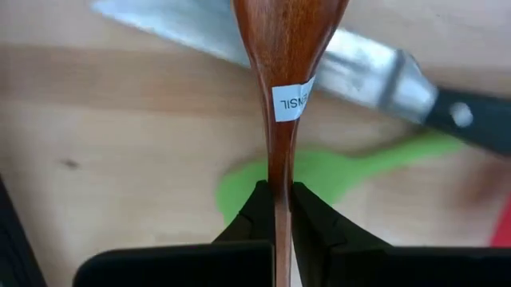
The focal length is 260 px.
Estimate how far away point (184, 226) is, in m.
0.138
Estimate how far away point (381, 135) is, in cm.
11.6
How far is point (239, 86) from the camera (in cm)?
10.8
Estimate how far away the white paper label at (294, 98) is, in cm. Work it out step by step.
True size: about 1.1 cm
Endpoints: (291, 85), (300, 115)
Apparent size = sqrt((300 - 291)^2 + (115 - 85)^2) = 31 px
Distance = focal length * true size / apparent size = 260 * 1.1 / 31 = 9.2 cm
